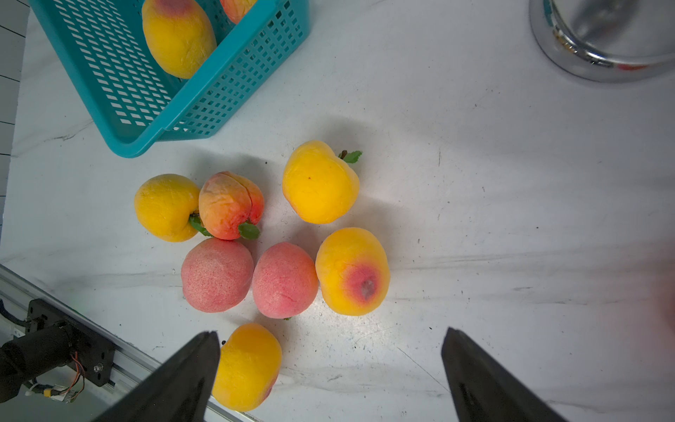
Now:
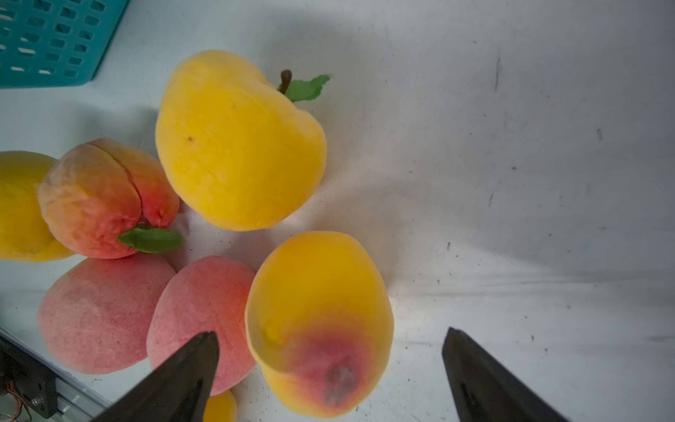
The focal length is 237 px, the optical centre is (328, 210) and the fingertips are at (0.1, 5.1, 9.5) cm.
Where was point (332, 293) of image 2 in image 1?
[364, 249]
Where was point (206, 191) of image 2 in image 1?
[311, 200]
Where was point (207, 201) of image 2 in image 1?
[310, 205]
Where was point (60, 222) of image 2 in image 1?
[216, 213]
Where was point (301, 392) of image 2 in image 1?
[349, 294]
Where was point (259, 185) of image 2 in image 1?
[334, 200]
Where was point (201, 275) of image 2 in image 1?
[286, 248]
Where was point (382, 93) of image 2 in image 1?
[386, 162]
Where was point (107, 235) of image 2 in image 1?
[234, 223]
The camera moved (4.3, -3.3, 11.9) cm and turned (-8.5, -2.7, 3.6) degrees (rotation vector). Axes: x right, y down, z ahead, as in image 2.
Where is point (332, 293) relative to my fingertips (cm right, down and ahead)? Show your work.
In image 1: (364, 249)
Lens distortion: small
Corrected for the turn = (364, 249) rotated by (8.5, 2.7, -3.6) degrees = (376, 211)
Shift in y = 211 − 293 = -82 px
Pixels from centre = 211 − 210 = 1 px
Depth = (focal length × move down − pixels from centre × move ahead) ÷ shift = (237 × (-3.3) − 1 × 11.9) ÷ (-82) = (-782.1 − 11.9) ÷ (-82) = -794 ÷ (-82) = 9.7 cm
Right of the camera ≈ 0.2 cm
Down from the camera ≈ 3.2 cm
Offset = (right, down, depth) − fingertips = (0.2, 3.2, 9.7) − (0.1, 5.1, 9.5) = (0.1, -1.9, 0.2) cm
Between the fingers? maybe
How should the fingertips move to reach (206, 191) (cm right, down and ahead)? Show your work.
In image 1: (311, 200)
Lens distortion: small
Corrected for the turn = (311, 200) rotated by (8.5, 2.7, -3.6) degrees = (320, 165)
Shift in x = 320 − 206 = 114 px
Pixels from centre = 320 − 328 = -8 px
Depth = (focal length × move right − pixels from centre × move ahead) ÷ shift = (237 × 4.3 − (-8) × 11.9) ÷ 114 = (1019.1 − (-95.2)) ÷ 114 = 1114.3 ÷ 114 = 9.8 cm
Right of the camera = (x − centre x) × depth ÷ focal length = (206 − 328) × 9.8 ÷ 237 = -5.0 cm
Down from the camera = (y − centre y) × depth ÷ focal length = (191 − 210) × 9.8 ÷ 237 = -0.8 cm
Offset = (right, down, depth) − fingertips = (-5.0, -0.8, 9.8) − (0.1, 5.1, 9.5) = (-5.1, -5.9, 0.3) cm
Between the fingers? no
